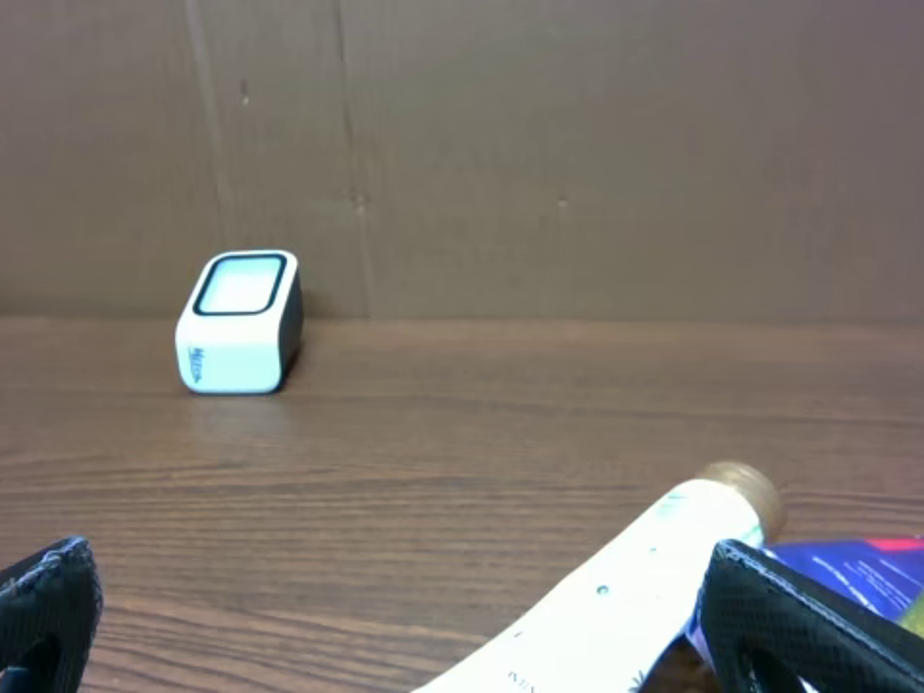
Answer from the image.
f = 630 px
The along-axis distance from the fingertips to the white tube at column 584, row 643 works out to 10 cm.
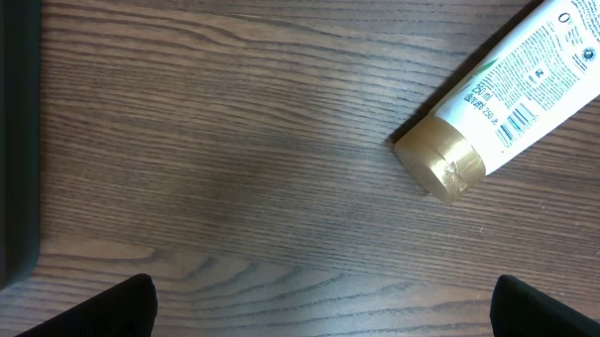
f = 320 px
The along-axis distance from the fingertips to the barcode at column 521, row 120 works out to 10 cm.
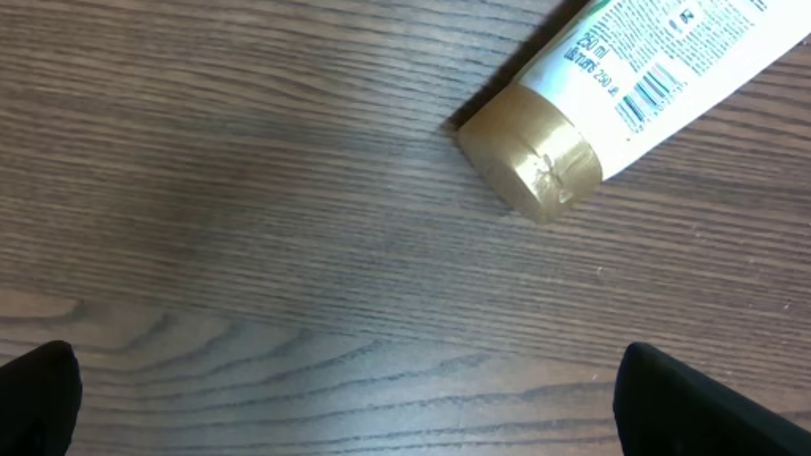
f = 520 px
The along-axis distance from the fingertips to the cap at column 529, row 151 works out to 9 cm.
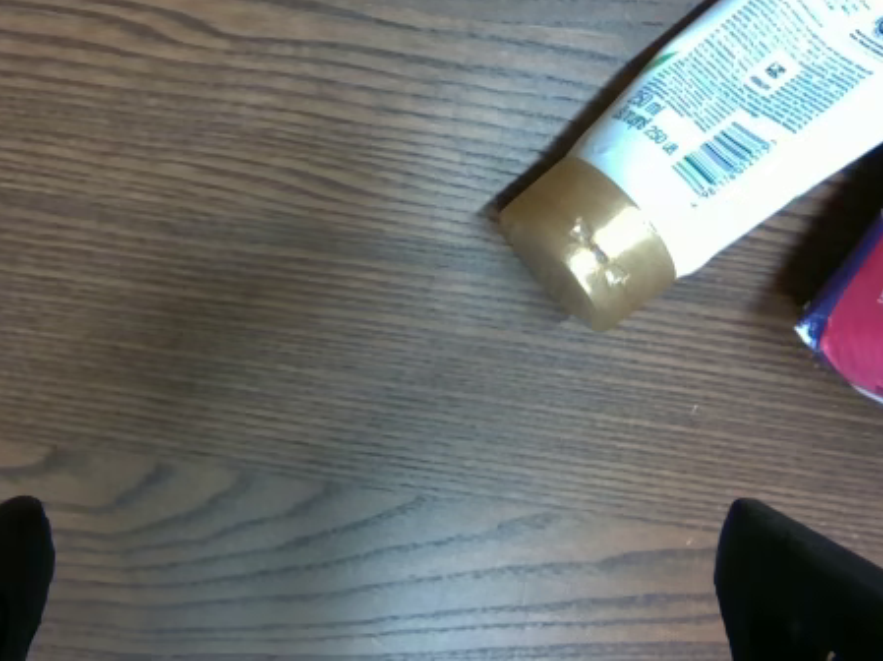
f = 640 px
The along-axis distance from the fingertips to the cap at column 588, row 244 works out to 9 cm.
